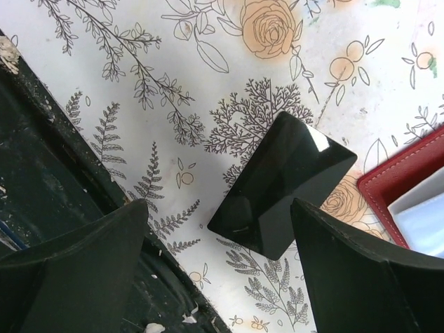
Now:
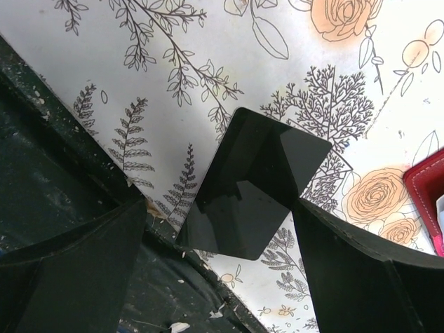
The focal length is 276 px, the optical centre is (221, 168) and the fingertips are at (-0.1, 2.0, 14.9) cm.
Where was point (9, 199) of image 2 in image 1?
[17, 182]
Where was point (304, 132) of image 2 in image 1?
[251, 135]
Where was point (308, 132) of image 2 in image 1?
[254, 136]
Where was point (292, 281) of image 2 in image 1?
[261, 289]
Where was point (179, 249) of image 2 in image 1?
[156, 246]
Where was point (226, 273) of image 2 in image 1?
[194, 271]
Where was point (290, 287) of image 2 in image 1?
[259, 295]
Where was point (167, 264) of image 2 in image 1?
[142, 258]
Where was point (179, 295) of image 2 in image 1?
[153, 292]
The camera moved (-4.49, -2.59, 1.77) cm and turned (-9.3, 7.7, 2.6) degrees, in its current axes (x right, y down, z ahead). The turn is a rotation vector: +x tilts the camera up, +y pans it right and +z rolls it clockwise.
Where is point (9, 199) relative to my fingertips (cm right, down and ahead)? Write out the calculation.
Same point in image 1: (17, 182)
Lens distortion: small
Corrected for the turn = (17, 182) rotated by (9.3, -7.7, -2.6) degrees = (-48, 147)
Parallax in x = -48 - 9 = -57 px
Pixels from centre = -48 - 221 = -269 px
Depth = (focal length · move right - pixels from centre · move ahead) / parallax = (276 · (-4.49) - (-269) · 1.77) / (-57) = (-1239.24 - (-476.13)) / (-57) = -763.11 / (-57) = 13.4 cm
Right of the camera = (x - centre x) · depth / focal length = (9 - 221) · 13.4 / 276 = -10.3 cm
Down from the camera = (y - centre y) · depth / focal length = (199 - 168) · 13.4 / 276 = 1.5 cm
Offset = (right, down, depth) - fingertips = (-10.3, 1.5, 13.4) - (-0.1, 2.0, 14.9) = (-10.2, -0.5, -1.5) cm
Would closing now pinch that exact spot? no
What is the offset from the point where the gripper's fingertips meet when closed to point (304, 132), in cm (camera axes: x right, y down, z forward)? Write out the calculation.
Same point in image 1: (251, 135)
Lens distortion: small
Corrected for the turn = (251, 135) rotated by (9.3, -7.7, -2.6) degrees = (211, 88)
Parallax in x = 211 - 304 = -93 px
Pixels from centre = 211 - 221 = -10 px
Depth = (focal length · move right - pixels from centre · move ahead) / parallax = (276 · (-4.49) - (-10) · 1.77) / (-93) = (-1239.24 - (-17.7)) / (-93) = -1221.54 / (-93) = 13.1 cm
Right of the camera = (x - centre x) · depth / focal length = (304 - 221) · 13.1 / 276 = 3.9 cm
Down from the camera = (y - centre y) · depth / focal length = (132 - 168) · 13.1 / 276 = -1.7 cm
Offset = (right, down, depth) - fingertips = (3.9, -1.7, 13.1) - (-0.1, 2.0, 14.9) = (4.0, -3.7, -1.8) cm
Would closing now pinch that exact spot? no
